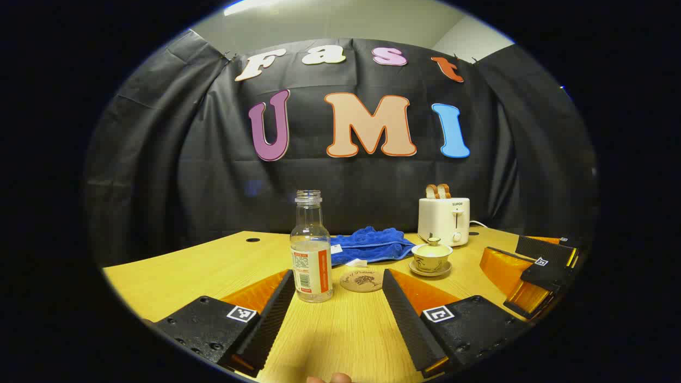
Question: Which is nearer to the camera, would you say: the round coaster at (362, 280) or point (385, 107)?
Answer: round coaster at (362, 280)

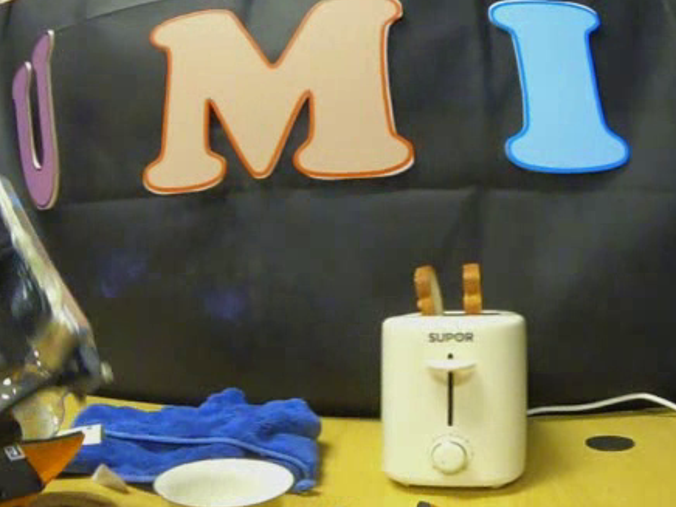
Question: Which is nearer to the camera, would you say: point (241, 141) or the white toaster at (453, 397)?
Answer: white toaster at (453, 397)

